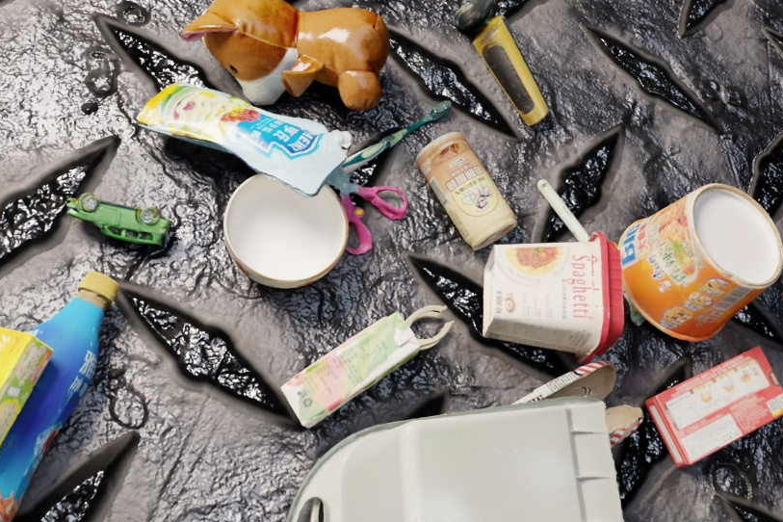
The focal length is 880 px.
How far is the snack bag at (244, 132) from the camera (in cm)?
84.0
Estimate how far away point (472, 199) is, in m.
0.890
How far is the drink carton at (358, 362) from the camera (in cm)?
79.1
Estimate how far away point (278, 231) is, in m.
0.801
